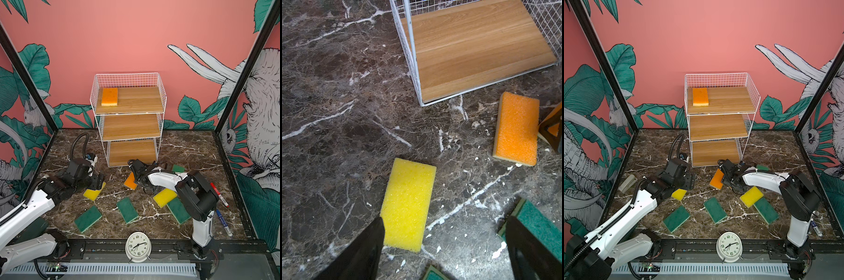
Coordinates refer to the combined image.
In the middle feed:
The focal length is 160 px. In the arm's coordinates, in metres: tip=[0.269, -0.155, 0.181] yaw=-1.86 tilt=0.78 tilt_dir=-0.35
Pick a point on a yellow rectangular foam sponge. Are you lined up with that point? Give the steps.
Yellow rectangular foam sponge: at (408, 206)
Where the gripper would land, going straight down: (435, 203)
Gap right in the picture ≈ -0.041 m
Gap up in the picture ≈ -0.002 m
Picture right, in the arm's axes = (cos(yaw), sin(yaw)) = (cos(-1.86), sin(-1.86)) = (-0.285, -0.958)
Picture up, in the arm's axes = (-sin(yaw), cos(yaw)) = (0.958, -0.285)
Move = gap right * picture right + gap up * picture up = -0.041 * (-0.285, -0.958) + (-0.002) * (0.958, -0.285) = (0.010, 0.040) m
Target = tip + move = (0.269, -0.155) + (0.010, 0.040) = (0.279, -0.115) m
Length of the move = sqrt(0.010^2 + 0.040^2) = 0.041 m
Lined up (within 0.02 m)? 0.041 >= 0.02, so no
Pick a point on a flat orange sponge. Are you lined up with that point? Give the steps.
Flat orange sponge: at (516, 128)
Where the gripper would land, going straight down: (435, 203)
Gap right in the picture ≈ 0.139 m
Gap up in the picture ≈ 0.113 m
Picture right, in the arm's axes = (cos(yaw), sin(yaw)) = (cos(-1.86), sin(-1.86)) = (-0.285, -0.958)
Picture up, in the arm's axes = (-sin(yaw), cos(yaw)) = (0.958, -0.285)
Move = gap right * picture right + gap up * picture up = 0.139 * (-0.285, -0.958) + 0.113 * (0.958, -0.285) = (0.069, -0.165) m
Target = tip + move = (0.269, -0.155) + (0.069, -0.165) = (0.338, -0.320) m
Length of the move = sqrt(0.069^2 + (-0.165)^2) = 0.179 m
Lined up (within 0.02 m)? 0.179 >= 0.02, so no
